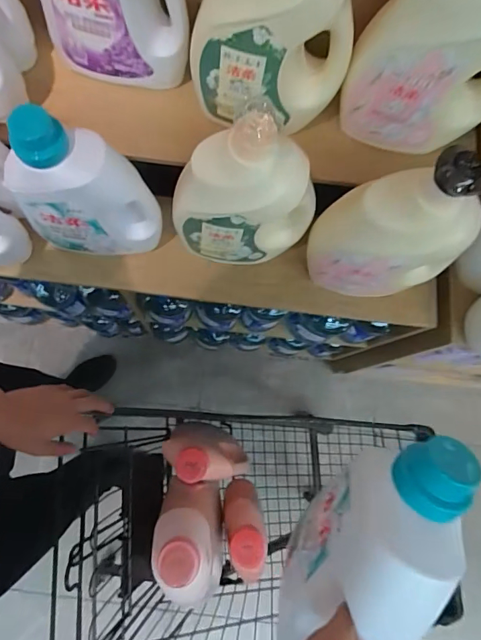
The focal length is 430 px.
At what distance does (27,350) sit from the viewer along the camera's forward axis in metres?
1.46

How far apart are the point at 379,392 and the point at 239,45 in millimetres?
1228

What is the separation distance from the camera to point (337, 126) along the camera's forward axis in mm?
741

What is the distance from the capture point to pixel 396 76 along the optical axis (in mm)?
591

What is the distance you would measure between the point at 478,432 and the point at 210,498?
1088 millimetres

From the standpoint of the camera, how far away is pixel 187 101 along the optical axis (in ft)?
2.35

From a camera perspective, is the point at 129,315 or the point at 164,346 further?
the point at 164,346

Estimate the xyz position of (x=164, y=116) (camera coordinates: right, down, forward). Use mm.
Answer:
(-135, -355, 716)

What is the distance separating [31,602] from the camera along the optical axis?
4.383 ft

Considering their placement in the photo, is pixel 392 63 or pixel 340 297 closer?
pixel 392 63

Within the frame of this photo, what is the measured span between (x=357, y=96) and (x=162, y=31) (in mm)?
315

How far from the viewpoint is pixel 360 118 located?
2.272 feet

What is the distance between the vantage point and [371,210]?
593mm

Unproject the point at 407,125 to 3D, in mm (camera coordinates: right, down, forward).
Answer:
(263, -313, 687)

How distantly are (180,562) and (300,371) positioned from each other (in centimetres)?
88.0

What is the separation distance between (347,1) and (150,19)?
0.28 meters

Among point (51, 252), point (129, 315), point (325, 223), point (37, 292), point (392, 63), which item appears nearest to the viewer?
point (392, 63)

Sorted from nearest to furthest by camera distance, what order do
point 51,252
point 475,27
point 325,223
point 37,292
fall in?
1. point 475,27
2. point 325,223
3. point 51,252
4. point 37,292

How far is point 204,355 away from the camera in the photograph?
4.811 feet

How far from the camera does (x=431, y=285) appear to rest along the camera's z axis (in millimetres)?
854

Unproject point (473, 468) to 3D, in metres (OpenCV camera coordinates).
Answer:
(0.197, 0.126, 0.386)

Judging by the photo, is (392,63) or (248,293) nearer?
(392,63)

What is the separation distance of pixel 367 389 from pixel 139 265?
3.308 feet
